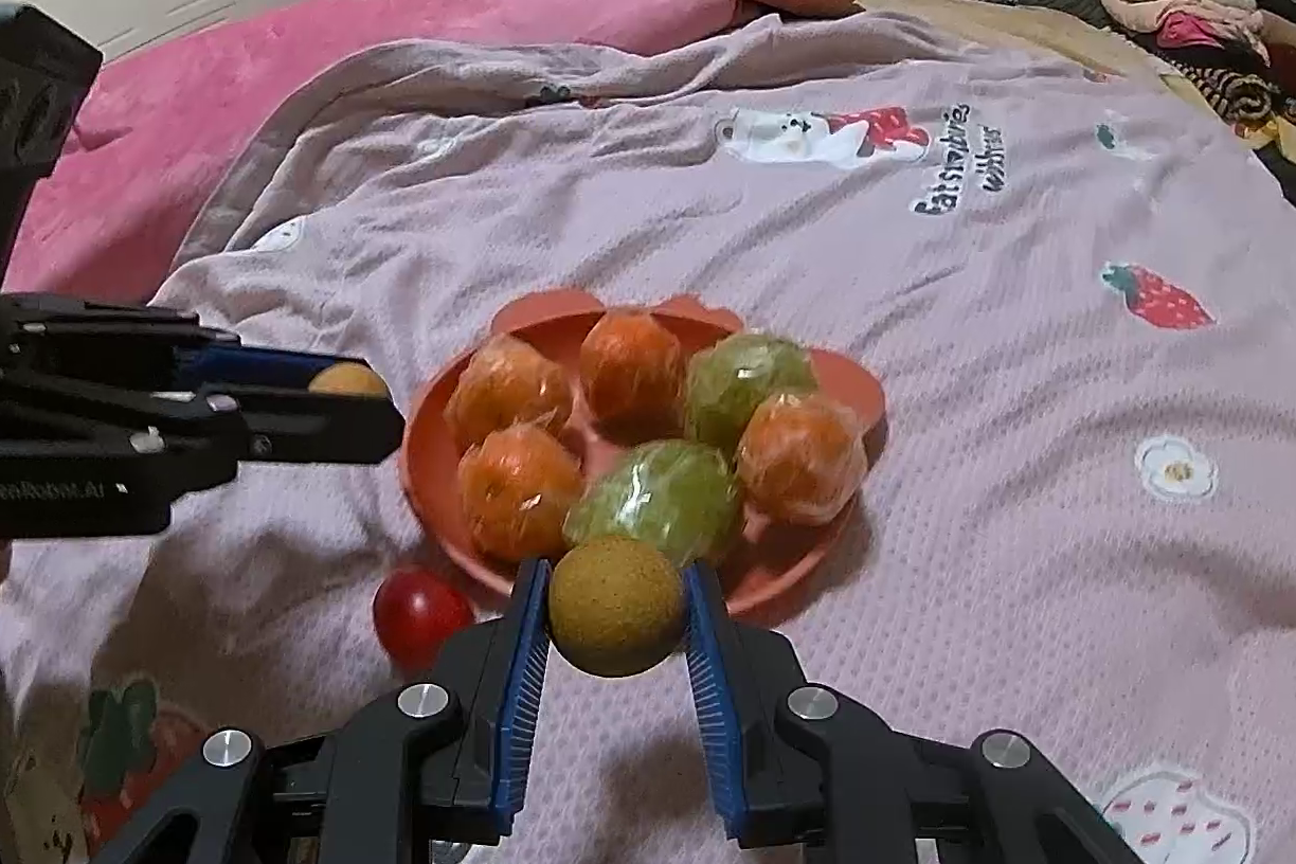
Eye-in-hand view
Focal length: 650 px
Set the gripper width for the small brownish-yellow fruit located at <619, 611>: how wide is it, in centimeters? About 2.3 centimeters
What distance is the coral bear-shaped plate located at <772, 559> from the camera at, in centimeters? About 18.2 centimeters
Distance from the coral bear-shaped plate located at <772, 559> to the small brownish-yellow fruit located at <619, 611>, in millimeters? About 91 millimeters
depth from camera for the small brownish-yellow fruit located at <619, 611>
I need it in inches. About 4.1 inches
